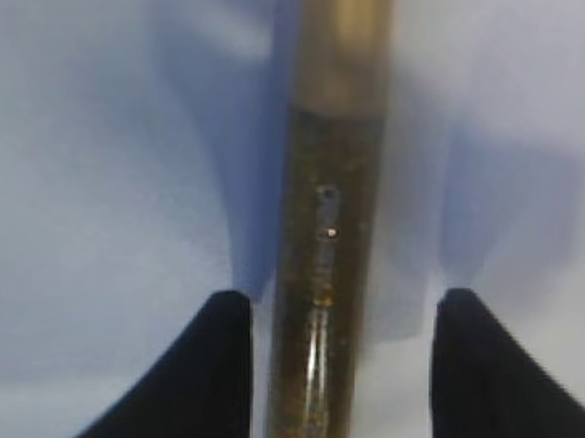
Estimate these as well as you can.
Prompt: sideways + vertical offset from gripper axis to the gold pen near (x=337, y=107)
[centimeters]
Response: left 0.1, then up 3.9

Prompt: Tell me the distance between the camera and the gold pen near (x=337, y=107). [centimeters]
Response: 10.5

